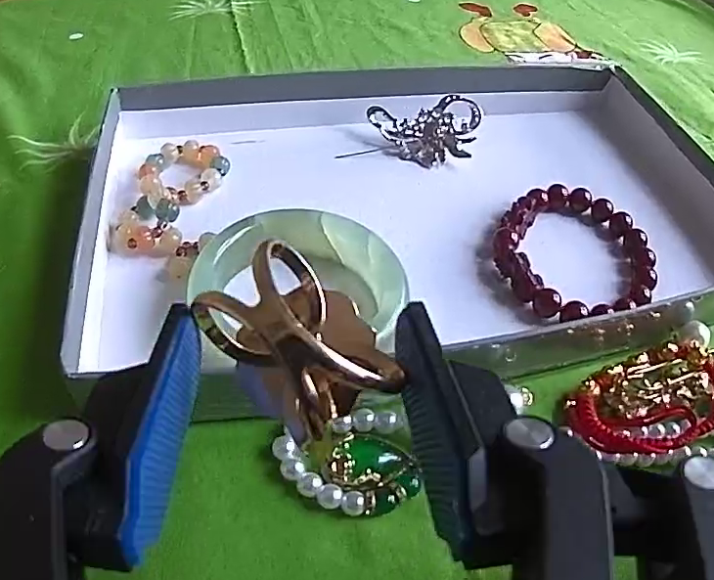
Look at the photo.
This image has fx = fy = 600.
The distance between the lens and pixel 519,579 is 6.7 cm.
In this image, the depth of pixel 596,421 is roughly 19.3 cm.
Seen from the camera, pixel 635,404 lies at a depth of 20.0 cm.
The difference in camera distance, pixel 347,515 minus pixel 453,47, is -22.0 cm.
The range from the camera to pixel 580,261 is 25.5 cm.
